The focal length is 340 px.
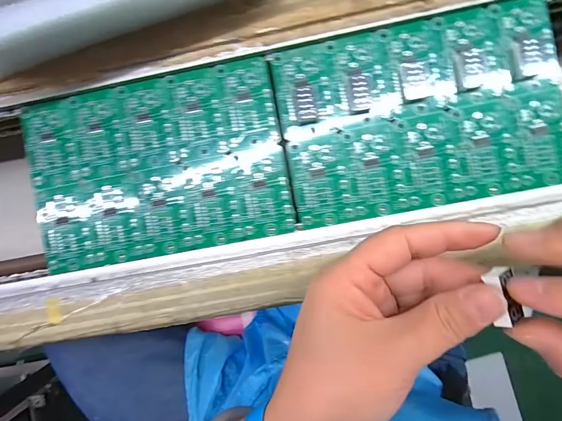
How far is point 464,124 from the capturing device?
23.3cm

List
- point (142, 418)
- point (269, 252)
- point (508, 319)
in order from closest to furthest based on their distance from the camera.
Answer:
point (508, 319), point (269, 252), point (142, 418)

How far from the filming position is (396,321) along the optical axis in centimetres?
15.8

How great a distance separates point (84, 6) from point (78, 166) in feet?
0.364

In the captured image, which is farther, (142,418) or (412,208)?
(142,418)

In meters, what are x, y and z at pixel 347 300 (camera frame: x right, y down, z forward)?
(0.031, 0.043, 0.164)

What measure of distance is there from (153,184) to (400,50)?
0.194 m

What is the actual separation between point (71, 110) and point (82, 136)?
0.020m

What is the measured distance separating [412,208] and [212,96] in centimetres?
15.8

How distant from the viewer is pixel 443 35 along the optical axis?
23.3 cm

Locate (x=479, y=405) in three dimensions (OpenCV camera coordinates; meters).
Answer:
(0.246, 0.243, 0.435)

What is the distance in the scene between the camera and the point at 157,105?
24.2cm

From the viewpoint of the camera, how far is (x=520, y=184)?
0.233 meters

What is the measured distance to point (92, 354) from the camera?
46.7cm

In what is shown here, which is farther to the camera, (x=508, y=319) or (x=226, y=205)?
(x=226, y=205)

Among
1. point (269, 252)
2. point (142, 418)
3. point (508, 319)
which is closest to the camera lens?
point (508, 319)

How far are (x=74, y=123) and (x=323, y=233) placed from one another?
194 mm

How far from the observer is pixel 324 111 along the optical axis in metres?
0.236

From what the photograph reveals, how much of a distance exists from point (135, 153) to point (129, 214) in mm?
44

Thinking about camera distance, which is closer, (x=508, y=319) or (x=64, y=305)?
(x=508, y=319)

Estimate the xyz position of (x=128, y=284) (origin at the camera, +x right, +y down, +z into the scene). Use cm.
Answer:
(-10.6, 5.1, 23.5)

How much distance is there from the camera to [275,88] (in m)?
0.239

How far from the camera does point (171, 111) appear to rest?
24.1 cm
